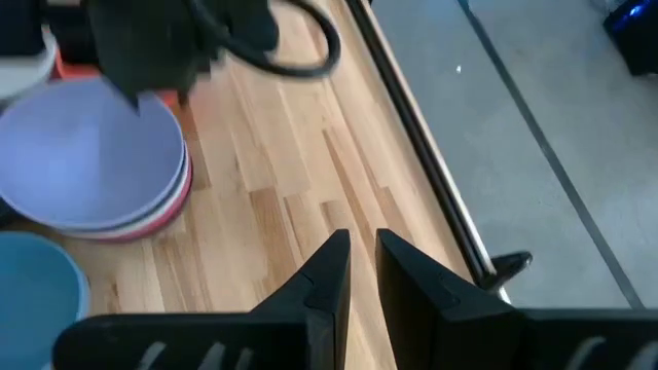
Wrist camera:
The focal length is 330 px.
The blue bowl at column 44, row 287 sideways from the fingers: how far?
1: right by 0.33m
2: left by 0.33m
2
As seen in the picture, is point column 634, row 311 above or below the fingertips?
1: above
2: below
2
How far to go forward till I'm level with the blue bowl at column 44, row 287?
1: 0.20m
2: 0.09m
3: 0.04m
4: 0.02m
1
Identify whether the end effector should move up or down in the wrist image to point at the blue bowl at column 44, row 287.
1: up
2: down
2
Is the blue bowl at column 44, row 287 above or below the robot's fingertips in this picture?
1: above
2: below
2
